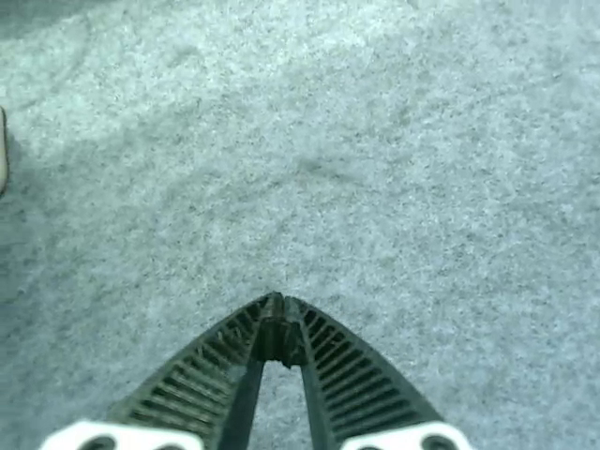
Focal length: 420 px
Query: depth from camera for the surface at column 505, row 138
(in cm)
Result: 18.8 cm
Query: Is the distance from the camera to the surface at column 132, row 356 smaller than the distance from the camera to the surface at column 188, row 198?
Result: Yes
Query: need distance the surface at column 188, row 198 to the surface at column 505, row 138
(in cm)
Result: 14.3 cm
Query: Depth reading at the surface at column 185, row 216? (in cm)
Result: 18.4 cm
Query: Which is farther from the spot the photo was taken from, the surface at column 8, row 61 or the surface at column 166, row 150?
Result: The surface at column 8, row 61
